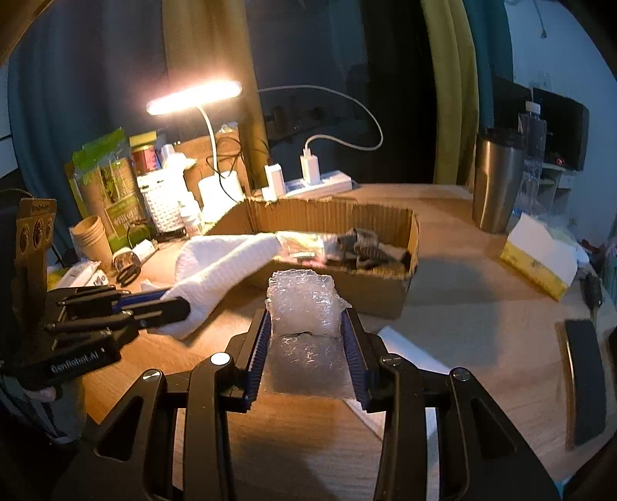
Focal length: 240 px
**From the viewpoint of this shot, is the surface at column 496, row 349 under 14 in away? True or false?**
true

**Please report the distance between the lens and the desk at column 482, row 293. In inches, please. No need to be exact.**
About 9 in from the camera.

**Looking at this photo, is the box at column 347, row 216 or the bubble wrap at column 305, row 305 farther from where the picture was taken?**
the box

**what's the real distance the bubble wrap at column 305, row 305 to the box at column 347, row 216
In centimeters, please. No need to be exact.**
It's about 22 cm.

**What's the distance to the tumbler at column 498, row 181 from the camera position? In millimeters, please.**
That's 257 mm.

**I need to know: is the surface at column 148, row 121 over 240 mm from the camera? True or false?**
true

